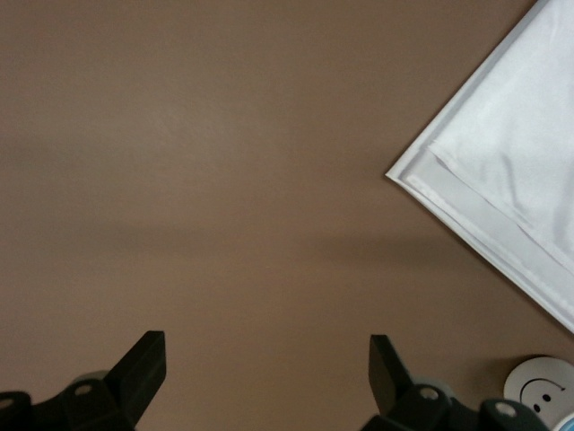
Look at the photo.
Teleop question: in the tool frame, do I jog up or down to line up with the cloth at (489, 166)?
up

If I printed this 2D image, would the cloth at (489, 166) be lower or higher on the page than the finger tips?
higher

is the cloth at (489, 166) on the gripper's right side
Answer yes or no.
yes

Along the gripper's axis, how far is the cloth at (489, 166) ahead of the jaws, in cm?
22.8 cm

